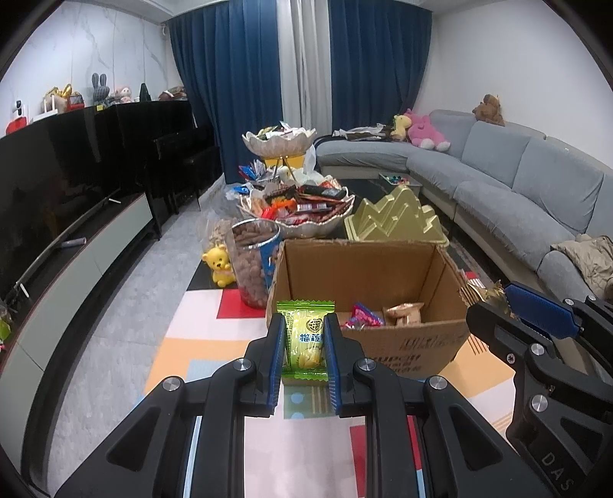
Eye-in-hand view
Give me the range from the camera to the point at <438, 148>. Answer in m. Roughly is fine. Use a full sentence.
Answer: From where the picture was taken, the point at <438, 148> is about 1.79 meters away.
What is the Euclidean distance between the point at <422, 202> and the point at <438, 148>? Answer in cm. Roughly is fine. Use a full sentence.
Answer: The Euclidean distance from the point at <422, 202> to the point at <438, 148> measures 69 centimeters.
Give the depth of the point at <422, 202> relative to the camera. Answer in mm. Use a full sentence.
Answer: The range from the camera to the point at <422, 202> is 1690 millimeters.
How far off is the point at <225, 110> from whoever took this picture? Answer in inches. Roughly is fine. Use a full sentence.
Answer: The point at <225, 110> appears at a camera distance of 82 inches.
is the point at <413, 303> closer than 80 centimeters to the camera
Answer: Yes.
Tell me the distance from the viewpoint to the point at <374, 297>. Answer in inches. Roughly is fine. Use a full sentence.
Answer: In camera coordinates, the point at <374, 297> has a depth of 15 inches.
